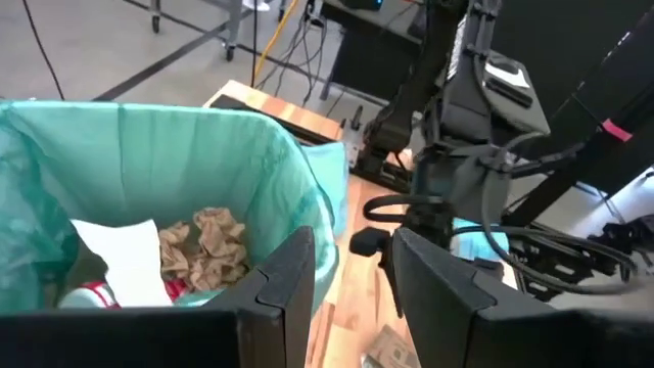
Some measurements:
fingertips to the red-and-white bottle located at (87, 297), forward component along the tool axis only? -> 10.3cm
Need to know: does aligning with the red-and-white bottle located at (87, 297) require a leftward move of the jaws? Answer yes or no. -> yes
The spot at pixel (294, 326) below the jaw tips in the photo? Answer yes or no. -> yes
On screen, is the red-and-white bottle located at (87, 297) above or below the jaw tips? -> below
